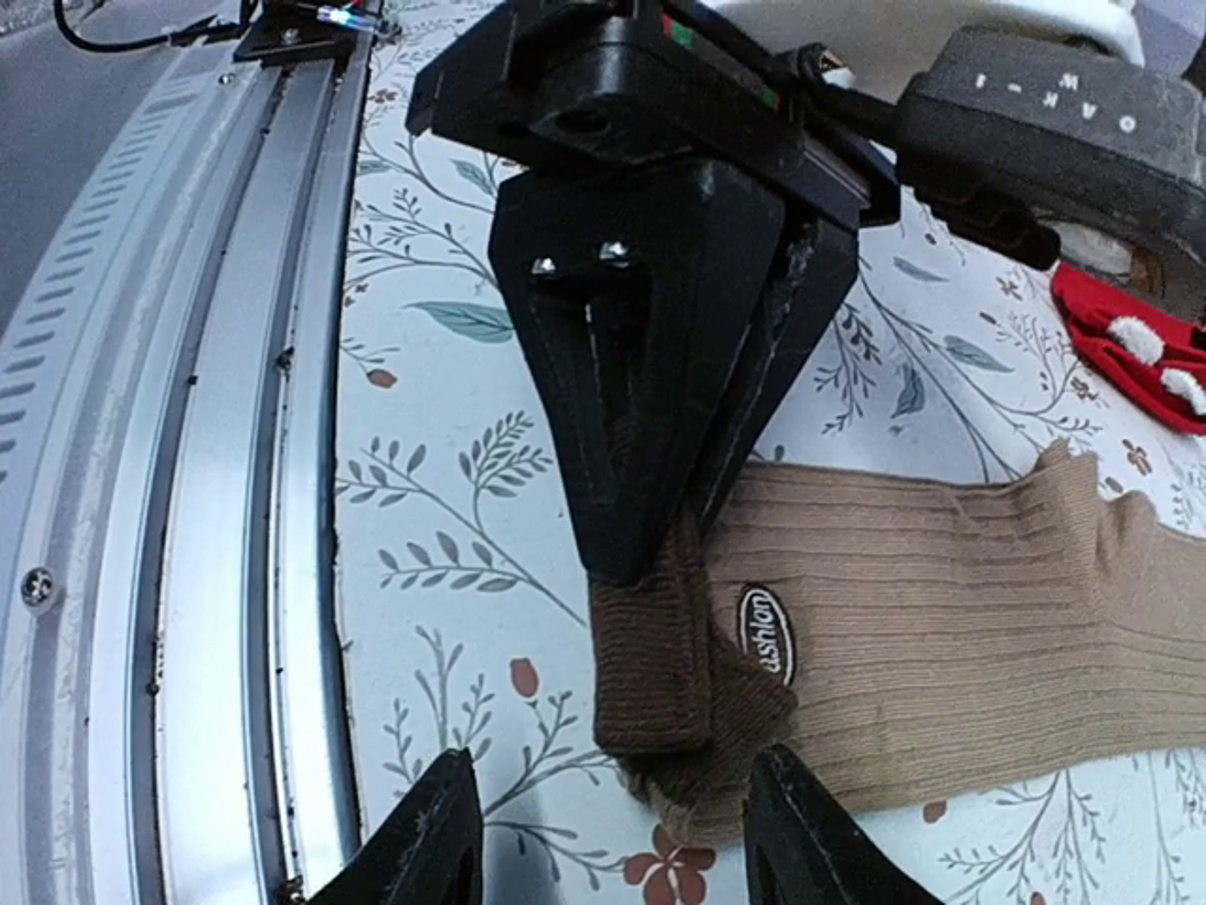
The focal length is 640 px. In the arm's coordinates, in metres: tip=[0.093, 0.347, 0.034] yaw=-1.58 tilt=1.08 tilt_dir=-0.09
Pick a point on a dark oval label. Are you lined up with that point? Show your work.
Dark oval label: at (764, 626)
Going straight down, the gripper lands at: (596, 793)
Offset right in the picture ≈ 0.036 m
Offset up in the picture ≈ 0.033 m
Picture right, in the arm's axes = (cos(yaw), sin(yaw)) = (cos(-1.58), sin(-1.58)) = (-0.009, -1.000)
Picture up, in the arm's axes = (-sin(yaw), cos(yaw)) = (1.000, -0.009)
Move = offset right × picture right + offset up × picture up = 0.036 × (-0.009, -1.000) + 0.033 × (1.000, -0.009) = (0.033, -0.036) m
Goal = tip + move = (0.093, 0.347) + (0.033, -0.036) = (0.126, 0.311) m
Length of the move = √(0.033² + (-0.036)²) = 0.049 m
Lined up (within 0.02 m)? 0.049 ≥ 0.02, so no
